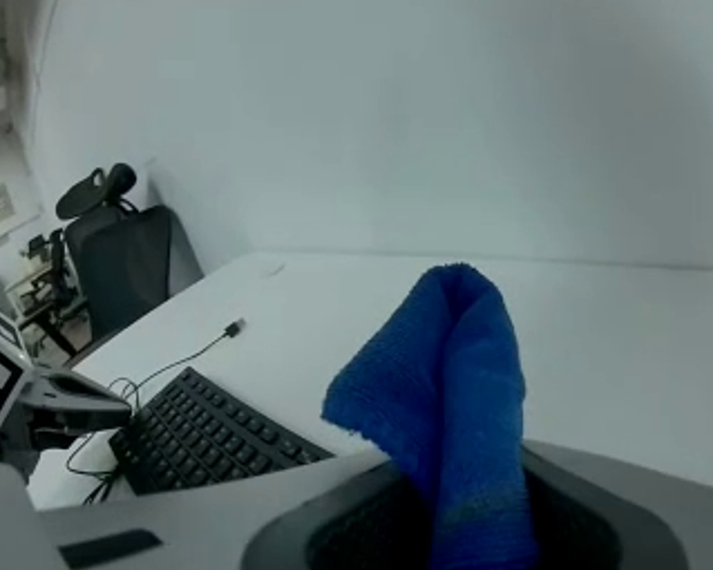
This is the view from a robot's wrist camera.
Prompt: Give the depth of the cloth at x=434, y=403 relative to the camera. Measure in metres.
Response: Roughly 0.092m from the viewpoint.

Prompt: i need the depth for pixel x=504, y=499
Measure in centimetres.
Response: It's about 6.7cm away.

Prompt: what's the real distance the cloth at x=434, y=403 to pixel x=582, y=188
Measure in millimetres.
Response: approx 357mm

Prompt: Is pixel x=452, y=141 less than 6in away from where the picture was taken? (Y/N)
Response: N

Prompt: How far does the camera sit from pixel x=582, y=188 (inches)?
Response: Roughly 12.6in.

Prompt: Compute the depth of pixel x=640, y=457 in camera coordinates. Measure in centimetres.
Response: Estimated at 15.3cm.

